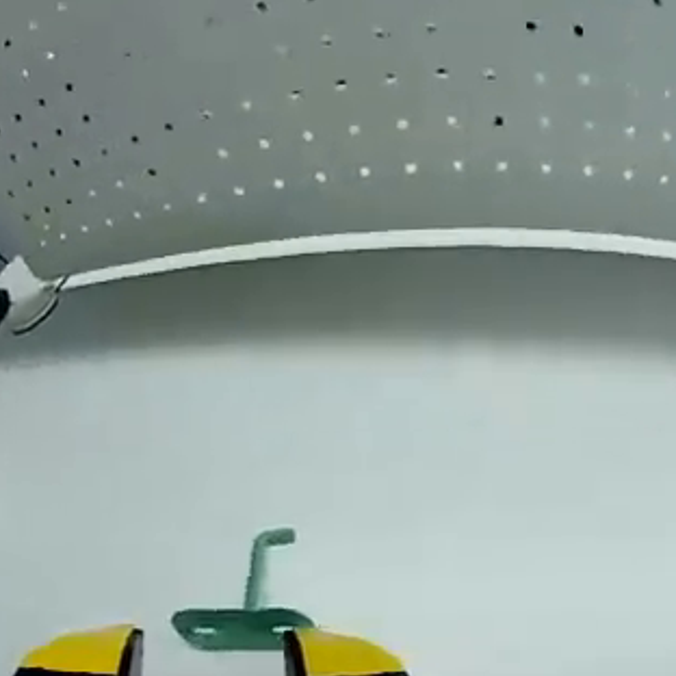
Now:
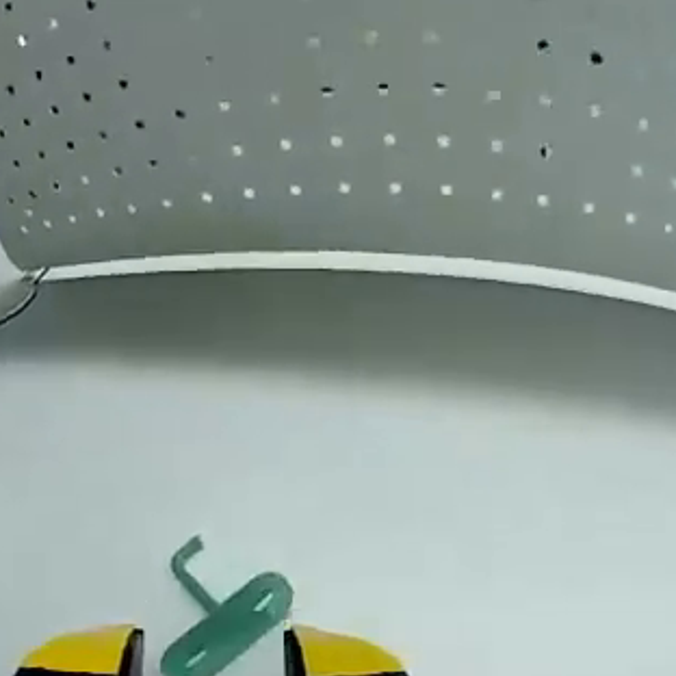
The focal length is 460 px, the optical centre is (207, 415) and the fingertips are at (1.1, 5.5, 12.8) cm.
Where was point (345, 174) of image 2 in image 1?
[334, 165]
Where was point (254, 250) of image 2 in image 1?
[265, 240]
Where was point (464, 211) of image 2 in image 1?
[463, 185]
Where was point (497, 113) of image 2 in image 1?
[488, 93]
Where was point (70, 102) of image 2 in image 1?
[73, 124]
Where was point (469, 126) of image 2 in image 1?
[461, 107]
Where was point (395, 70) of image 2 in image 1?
[376, 64]
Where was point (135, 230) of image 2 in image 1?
[147, 234]
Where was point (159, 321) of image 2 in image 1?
[175, 313]
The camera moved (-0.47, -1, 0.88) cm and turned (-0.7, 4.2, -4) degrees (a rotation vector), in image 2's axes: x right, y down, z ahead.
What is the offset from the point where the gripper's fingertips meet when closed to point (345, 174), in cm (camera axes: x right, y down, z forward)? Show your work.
In image 1: (334, 165)
Lens distortion: too large to triangulate
Depth ≈ 19.6 cm
Right of the camera ≈ 6.8 cm
Down from the camera ≈ -11.8 cm
From the fingertips = (right, down, depth) − fingertips = (6.8, -11.8, 19.6) − (1.1, 5.5, 12.8) = (5.7, -17.3, 6.8) cm
Between the fingers? no
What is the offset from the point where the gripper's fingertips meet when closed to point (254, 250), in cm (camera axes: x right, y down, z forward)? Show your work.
In image 1: (265, 240)
Lens distortion: too large to triangulate
Depth ≈ 25.5 cm
Right of the camera ≈ 2.7 cm
Down from the camera ≈ -9.6 cm
From the fingertips = (right, down, depth) − fingertips = (2.7, -9.6, 25.5) − (1.1, 5.5, 12.8) = (1.6, -15.1, 12.7) cm
Between the fingers? no
